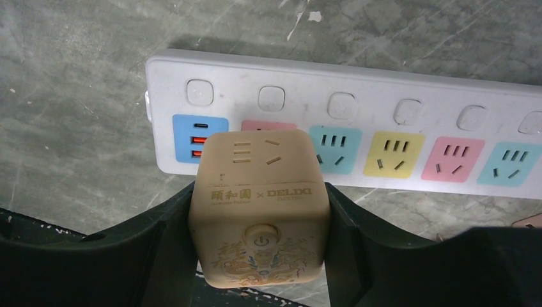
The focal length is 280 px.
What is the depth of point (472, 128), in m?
0.17
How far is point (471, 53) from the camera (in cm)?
18.2
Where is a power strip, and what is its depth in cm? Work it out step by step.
Location: (411, 131)
Opposite edges: (340, 184), (348, 66)
Span in the image = sqrt((348 - 340)^2 + (184 - 66)^2) = 118 px
Real span ≈ 7.9 cm
Distance = focal length * real span / span in the image = 280 * 7.9 / 118 = 18.7 cm
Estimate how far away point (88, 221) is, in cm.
24.7
